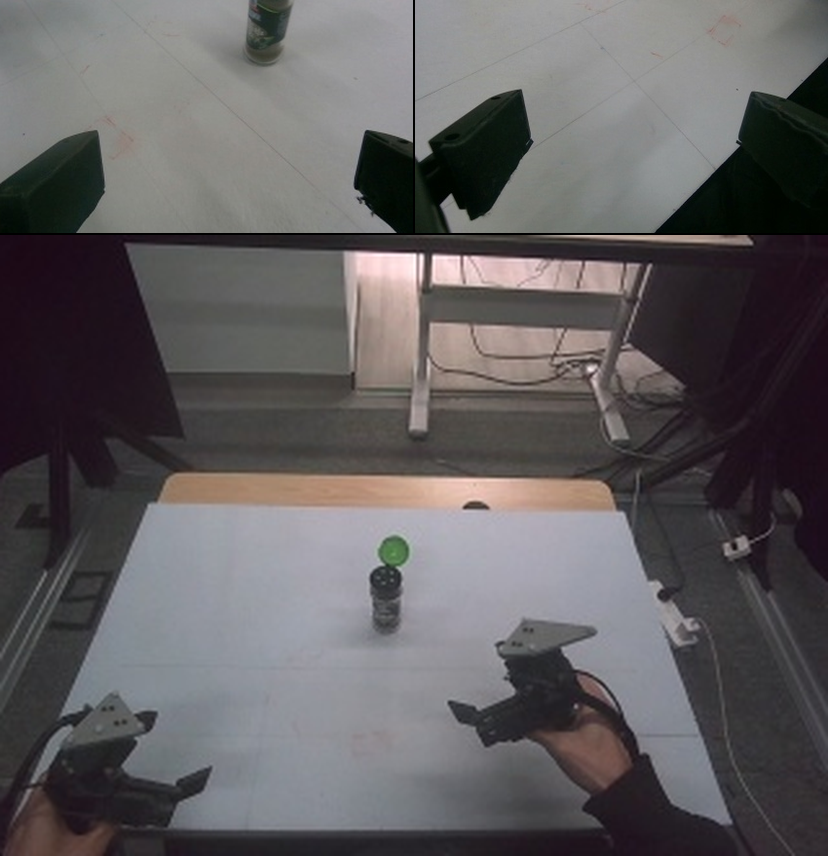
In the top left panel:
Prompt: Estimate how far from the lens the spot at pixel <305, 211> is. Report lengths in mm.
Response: 181 mm

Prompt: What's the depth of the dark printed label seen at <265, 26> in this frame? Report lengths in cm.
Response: 22.6 cm

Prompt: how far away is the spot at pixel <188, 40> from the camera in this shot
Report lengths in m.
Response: 0.293 m

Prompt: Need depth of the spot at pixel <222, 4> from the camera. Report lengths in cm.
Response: 32.9 cm

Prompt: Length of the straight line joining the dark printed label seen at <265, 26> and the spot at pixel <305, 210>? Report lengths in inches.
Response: 6.1 in

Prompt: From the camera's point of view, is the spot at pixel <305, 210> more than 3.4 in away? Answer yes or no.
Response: yes

